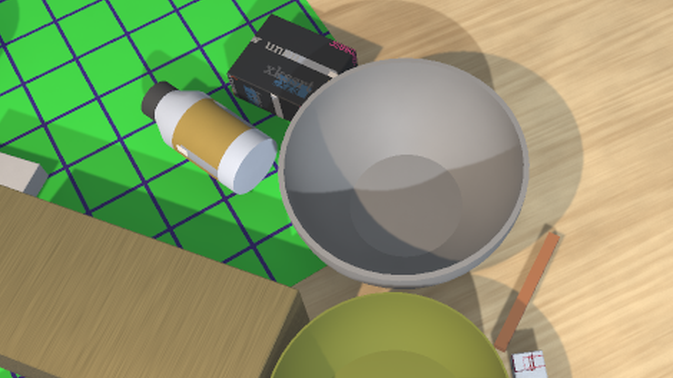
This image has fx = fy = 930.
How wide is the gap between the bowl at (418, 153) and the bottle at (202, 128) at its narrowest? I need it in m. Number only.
0.024
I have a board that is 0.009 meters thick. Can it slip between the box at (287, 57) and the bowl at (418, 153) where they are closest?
yes
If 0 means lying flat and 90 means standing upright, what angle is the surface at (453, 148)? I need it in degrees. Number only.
41
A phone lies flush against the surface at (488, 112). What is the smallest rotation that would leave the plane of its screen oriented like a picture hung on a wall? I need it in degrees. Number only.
13
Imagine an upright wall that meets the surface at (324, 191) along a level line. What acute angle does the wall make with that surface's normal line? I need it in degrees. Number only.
44
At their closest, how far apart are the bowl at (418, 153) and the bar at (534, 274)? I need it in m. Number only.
0.037
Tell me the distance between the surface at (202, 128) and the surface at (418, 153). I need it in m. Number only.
0.160
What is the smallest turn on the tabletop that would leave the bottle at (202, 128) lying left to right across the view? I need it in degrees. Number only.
39
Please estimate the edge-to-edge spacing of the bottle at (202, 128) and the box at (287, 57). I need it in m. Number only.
0.021
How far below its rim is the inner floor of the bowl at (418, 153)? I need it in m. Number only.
0.066
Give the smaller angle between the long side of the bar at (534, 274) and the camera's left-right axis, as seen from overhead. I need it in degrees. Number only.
60
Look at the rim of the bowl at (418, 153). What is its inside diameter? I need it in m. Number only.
0.161
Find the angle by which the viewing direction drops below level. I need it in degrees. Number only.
63
